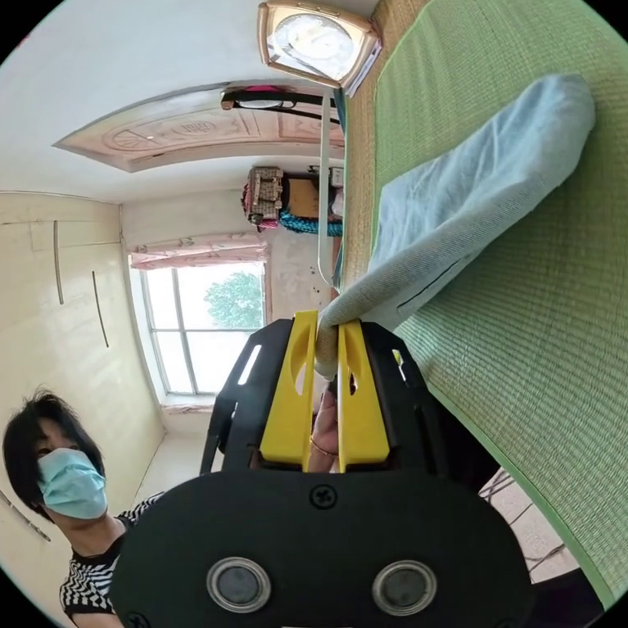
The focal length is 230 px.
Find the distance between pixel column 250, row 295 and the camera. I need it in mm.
Around 3397 mm.
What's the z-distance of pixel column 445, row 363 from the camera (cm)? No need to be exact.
Around 29 cm.
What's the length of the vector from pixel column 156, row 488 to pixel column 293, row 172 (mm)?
Around 4682 mm.
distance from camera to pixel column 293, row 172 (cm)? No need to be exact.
Around 224 cm.
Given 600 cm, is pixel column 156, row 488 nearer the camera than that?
Yes.
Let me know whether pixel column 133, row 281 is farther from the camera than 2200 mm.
Yes.
